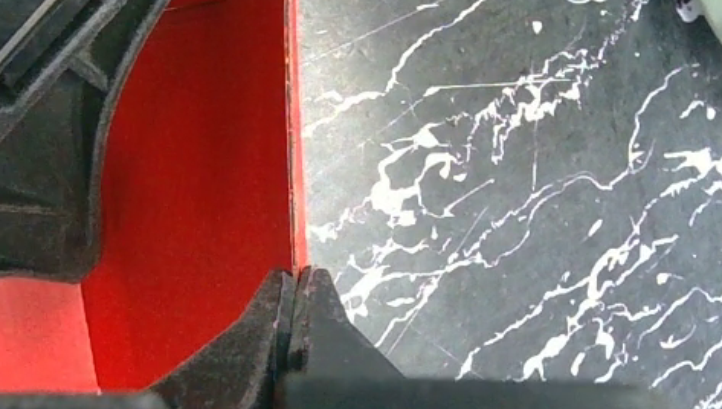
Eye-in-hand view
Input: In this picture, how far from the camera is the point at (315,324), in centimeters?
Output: 10.3 centimeters
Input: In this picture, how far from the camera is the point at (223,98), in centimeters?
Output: 16.2 centimeters
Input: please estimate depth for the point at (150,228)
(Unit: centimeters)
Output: 18.3 centimeters
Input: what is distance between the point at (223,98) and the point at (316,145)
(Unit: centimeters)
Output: 9.3 centimeters
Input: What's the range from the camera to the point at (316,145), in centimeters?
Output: 25.4 centimeters
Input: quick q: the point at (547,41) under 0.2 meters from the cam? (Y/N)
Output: N
